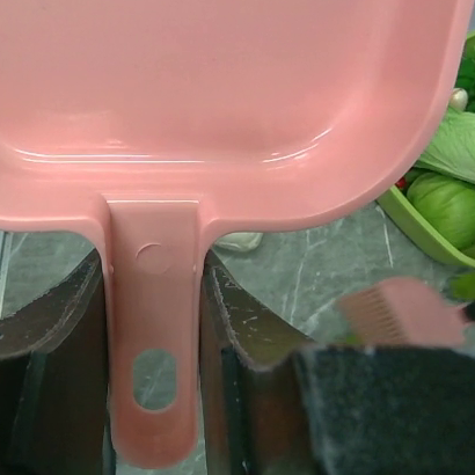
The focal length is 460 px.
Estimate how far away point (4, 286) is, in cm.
57.4
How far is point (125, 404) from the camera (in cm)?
13.3
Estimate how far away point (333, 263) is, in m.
0.599
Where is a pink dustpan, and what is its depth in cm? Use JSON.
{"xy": [150, 89], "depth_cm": 12.3}
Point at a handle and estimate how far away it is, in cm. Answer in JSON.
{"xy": [154, 255], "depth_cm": 12.2}
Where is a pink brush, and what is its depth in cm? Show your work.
Position in the image: (400, 311)
Edges: (341, 310), (461, 312)
Apparent size = √((461 − 341)² + (312 − 310)²) = 120 px
Real size ≈ 13.4 cm
Depth = focal length × real size / apparent size = 460 × 13.4 / 120 = 51.4 cm
